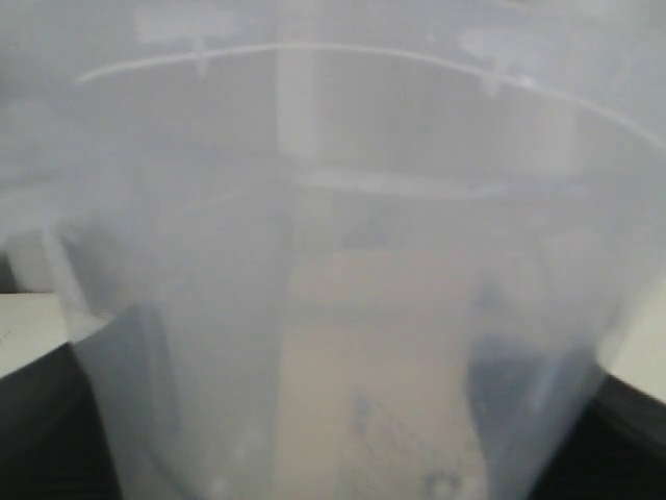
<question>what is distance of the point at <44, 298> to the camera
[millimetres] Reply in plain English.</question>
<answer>The point at <44, 298> appears at a camera distance of 263 mm.</answer>
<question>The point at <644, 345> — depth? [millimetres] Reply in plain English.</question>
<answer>Looking through the camera, the point at <644, 345> is about 254 mm away.</answer>
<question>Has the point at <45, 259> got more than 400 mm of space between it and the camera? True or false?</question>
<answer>False.</answer>
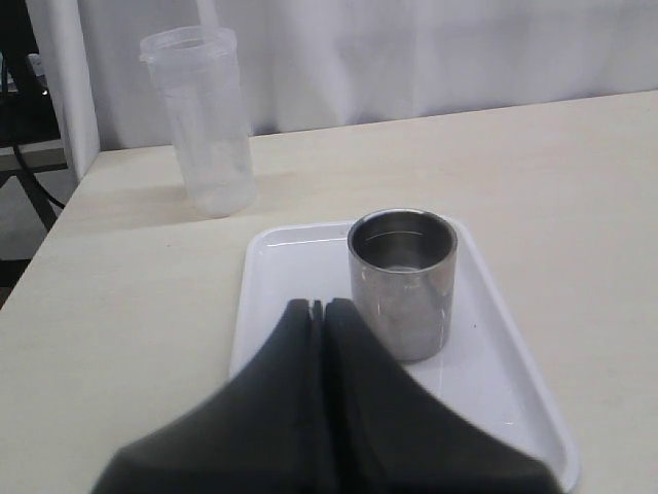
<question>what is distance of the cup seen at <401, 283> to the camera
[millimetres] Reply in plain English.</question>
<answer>The cup seen at <401, 283> appears at a camera distance of 304 mm.</answer>
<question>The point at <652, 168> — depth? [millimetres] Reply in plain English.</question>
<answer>Looking through the camera, the point at <652, 168> is about 525 mm away.</answer>
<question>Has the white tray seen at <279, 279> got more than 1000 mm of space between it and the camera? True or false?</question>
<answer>False.</answer>
